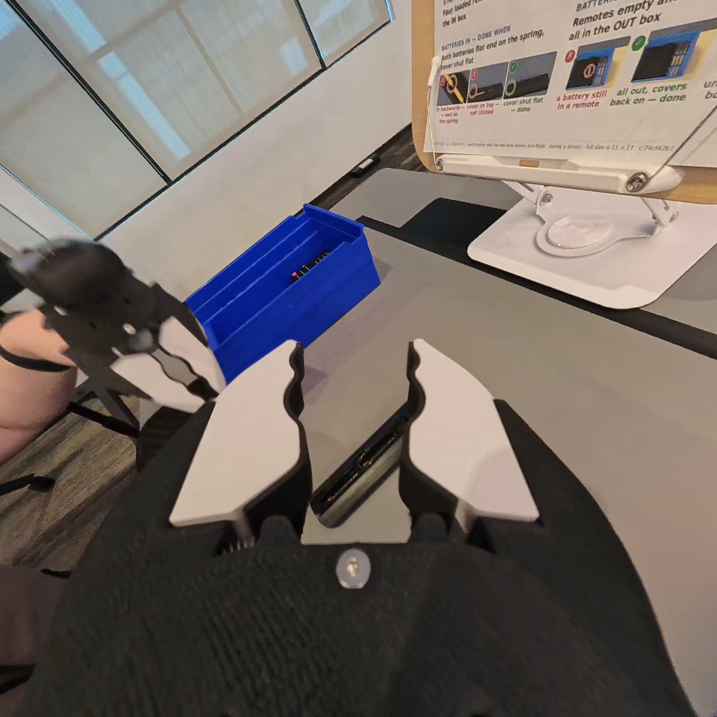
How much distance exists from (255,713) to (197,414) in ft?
0.221

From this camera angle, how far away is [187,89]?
2112mm

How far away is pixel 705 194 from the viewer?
0.618ft

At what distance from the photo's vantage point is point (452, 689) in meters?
0.038

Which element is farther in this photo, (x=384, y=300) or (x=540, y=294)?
(x=384, y=300)

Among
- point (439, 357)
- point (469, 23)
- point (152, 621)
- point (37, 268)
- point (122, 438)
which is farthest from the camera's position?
point (122, 438)

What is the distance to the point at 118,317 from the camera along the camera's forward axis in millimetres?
247

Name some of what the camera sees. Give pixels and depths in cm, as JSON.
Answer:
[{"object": "remote", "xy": [360, 469], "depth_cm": 29.4}, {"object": "blue box", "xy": [295, 310], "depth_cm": 42.1}]

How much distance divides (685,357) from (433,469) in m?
0.313

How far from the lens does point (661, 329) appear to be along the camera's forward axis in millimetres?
270

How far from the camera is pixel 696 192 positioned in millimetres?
191

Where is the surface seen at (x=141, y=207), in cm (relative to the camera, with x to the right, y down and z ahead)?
(-164.5, -114.3, 228.2)

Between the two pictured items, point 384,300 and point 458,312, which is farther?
point 384,300

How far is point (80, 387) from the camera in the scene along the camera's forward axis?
1.459 meters

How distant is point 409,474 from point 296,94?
3184mm

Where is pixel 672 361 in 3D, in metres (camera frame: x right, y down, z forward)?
(0.263, 0.002, 0.252)

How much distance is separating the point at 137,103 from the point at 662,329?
3010 mm

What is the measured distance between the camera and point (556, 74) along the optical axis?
22.4 centimetres
